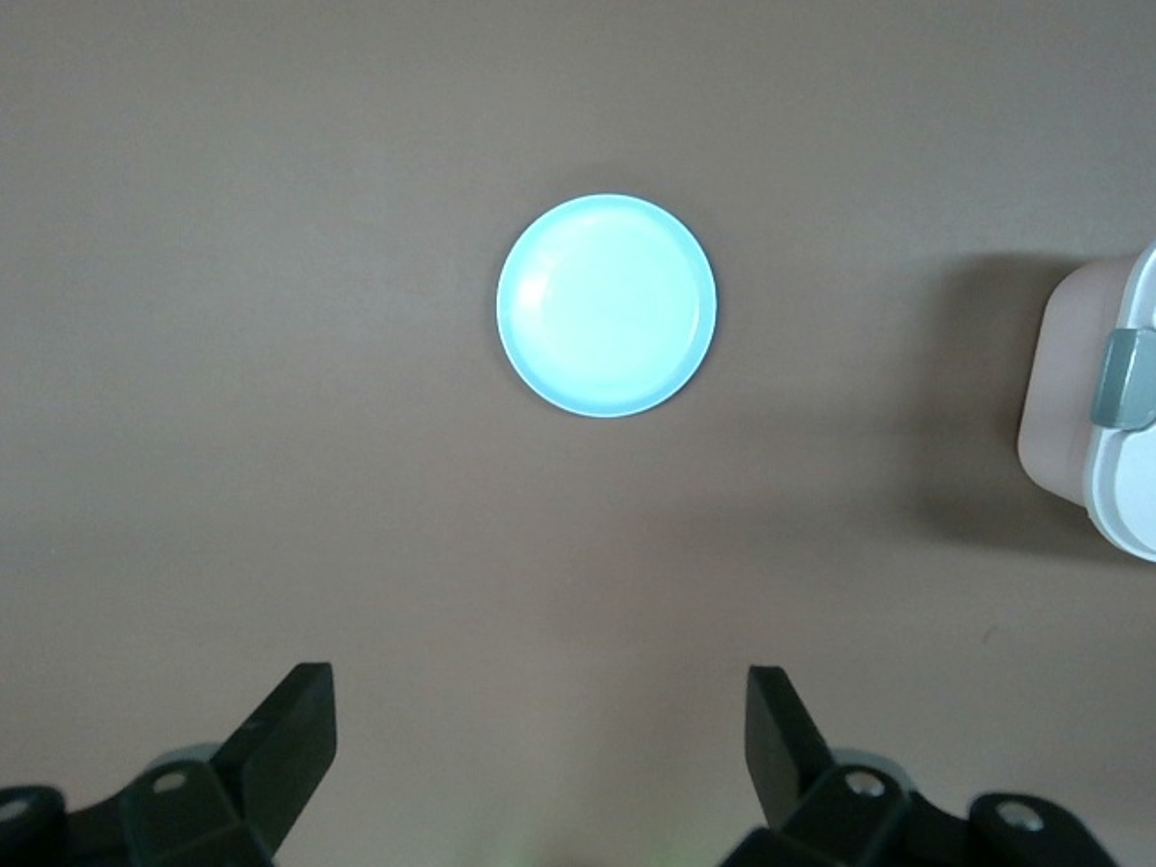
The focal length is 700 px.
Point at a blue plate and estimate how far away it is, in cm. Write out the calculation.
Pixel: (607, 302)
Edge pixels: (606, 195), (606, 416)
Size in pixels = 416 − 195 = 221 px
Real size ≈ 18.4 cm
Distance from the camera = focal length × real size ÷ size in pixels = 700 × 18.4 ÷ 221 = 58.3 cm
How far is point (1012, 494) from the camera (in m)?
0.62
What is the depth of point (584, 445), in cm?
62.6
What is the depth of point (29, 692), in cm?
68.3
